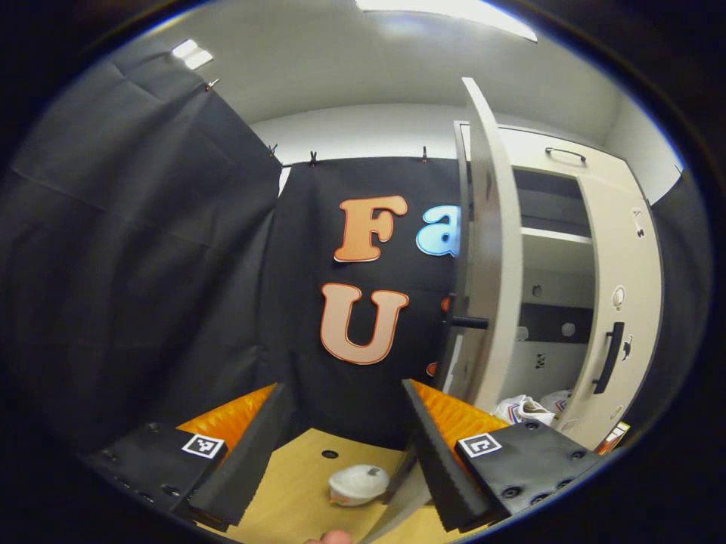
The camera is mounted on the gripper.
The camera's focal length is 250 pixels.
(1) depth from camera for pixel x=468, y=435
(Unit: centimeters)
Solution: 7.4 cm
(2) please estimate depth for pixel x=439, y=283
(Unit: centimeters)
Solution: 80.9 cm
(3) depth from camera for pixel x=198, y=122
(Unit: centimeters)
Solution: 48.7 cm
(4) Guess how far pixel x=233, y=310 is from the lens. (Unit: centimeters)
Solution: 72.7 cm
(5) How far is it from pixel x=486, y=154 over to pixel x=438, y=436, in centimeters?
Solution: 26.7 cm
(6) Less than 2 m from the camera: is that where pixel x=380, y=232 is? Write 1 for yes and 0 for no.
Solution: 1
